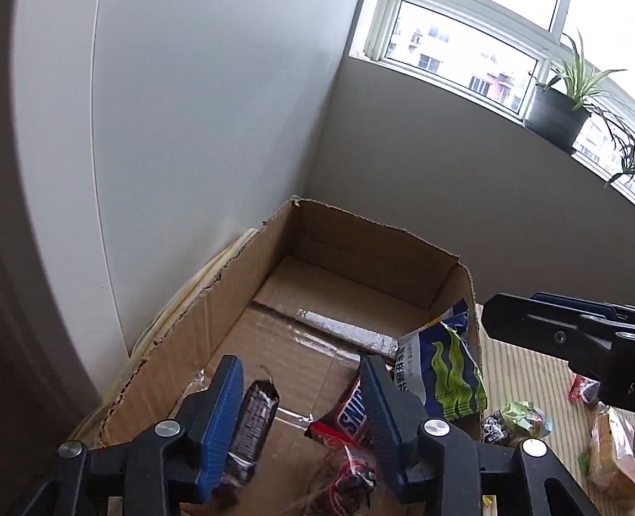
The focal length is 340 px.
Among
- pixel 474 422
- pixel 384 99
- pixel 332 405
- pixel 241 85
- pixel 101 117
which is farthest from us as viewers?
pixel 384 99

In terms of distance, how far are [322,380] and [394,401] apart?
14.0 centimetres

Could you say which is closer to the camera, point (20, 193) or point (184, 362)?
point (20, 193)

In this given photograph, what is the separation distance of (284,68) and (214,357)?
28.3 centimetres

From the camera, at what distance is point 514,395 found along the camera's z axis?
0.25m

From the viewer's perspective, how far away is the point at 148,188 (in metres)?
0.16

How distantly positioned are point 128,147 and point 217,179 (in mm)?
124

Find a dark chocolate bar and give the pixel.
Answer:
(251, 434)

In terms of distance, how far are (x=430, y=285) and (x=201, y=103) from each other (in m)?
0.24

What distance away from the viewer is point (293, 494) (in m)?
0.15

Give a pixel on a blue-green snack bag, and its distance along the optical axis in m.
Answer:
(443, 368), 0.193 m

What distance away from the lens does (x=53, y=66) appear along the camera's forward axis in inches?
2.56

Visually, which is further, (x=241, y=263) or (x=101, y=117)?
(x=241, y=263)

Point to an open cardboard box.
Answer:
[352, 247]

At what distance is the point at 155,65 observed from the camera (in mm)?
124

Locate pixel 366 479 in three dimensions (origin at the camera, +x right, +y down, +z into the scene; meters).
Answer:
(0.025, 0.104, 0.135)

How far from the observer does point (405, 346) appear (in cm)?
23.2

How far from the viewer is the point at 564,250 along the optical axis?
2.267 feet

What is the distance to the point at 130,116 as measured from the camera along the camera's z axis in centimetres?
12.3

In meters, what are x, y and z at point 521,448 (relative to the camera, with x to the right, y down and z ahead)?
(0.052, 0.046, 0.063)
